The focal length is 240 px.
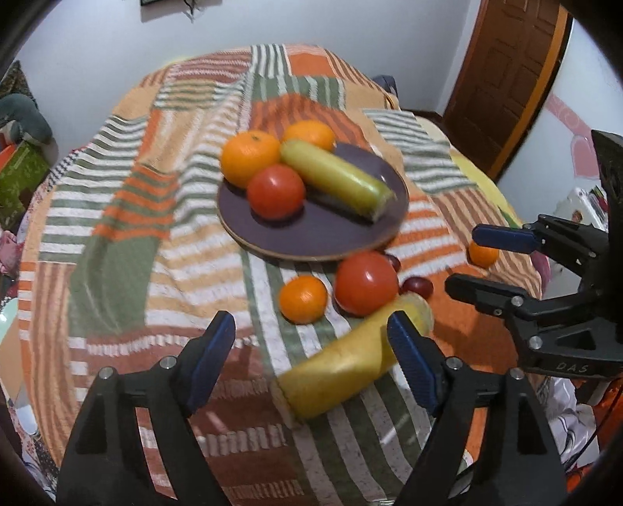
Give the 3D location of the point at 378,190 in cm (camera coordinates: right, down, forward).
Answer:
(5.6, -5.1, 19.3)

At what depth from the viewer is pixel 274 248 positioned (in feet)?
0.609

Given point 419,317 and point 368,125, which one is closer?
point 419,317

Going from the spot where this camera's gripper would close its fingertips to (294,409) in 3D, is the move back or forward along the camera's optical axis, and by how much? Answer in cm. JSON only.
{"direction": "back", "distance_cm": 2.6}

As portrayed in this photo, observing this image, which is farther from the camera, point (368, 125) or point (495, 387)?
point (368, 125)

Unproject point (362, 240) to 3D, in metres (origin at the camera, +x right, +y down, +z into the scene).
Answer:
(0.042, -0.009, 0.197)

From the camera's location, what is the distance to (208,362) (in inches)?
3.11

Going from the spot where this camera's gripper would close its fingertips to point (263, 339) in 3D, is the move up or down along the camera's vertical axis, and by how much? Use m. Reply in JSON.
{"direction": "down", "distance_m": 0.028}

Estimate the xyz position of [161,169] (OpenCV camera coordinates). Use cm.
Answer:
(-19.9, -10.6, 25.6)

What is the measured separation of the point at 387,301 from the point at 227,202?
6.67 inches

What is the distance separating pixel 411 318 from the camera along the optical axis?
132mm

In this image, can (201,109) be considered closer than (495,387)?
No

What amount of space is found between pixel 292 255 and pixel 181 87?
1.479ft

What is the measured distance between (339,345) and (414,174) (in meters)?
0.265

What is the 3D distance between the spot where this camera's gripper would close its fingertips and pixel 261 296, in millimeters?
58

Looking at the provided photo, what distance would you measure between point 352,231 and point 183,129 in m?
0.311

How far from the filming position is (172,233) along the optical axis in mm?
210

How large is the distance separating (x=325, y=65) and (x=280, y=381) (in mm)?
685

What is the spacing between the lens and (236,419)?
116 millimetres

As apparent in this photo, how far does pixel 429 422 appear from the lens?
110 millimetres

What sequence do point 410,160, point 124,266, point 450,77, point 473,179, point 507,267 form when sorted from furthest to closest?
point 450,77 > point 473,179 > point 410,160 > point 507,267 > point 124,266

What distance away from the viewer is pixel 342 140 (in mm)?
304

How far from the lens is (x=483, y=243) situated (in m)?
0.154

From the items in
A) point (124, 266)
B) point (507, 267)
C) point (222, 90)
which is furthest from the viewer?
point (222, 90)

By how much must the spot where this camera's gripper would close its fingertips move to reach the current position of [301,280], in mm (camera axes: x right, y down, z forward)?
(-7, -14, 31)

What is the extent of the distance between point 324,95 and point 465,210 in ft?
1.139

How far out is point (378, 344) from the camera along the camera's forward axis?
0.124m
